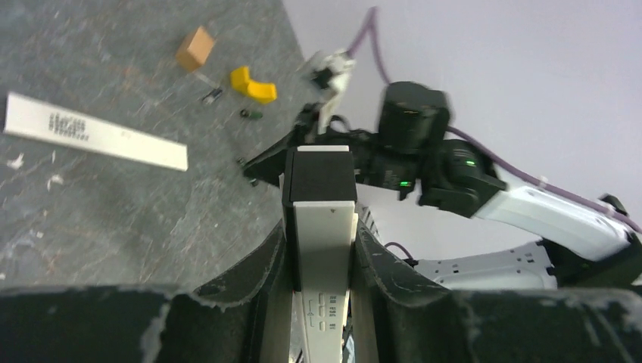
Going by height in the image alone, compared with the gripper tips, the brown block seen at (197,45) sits higher.
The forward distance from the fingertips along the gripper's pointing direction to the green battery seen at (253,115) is 30.1 centimeters.
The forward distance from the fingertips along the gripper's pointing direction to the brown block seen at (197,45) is 28.5 centimeters.
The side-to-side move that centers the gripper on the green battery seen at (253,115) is 10.3 centimeters left.
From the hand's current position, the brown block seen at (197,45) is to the left.
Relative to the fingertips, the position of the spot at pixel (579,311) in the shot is lower.
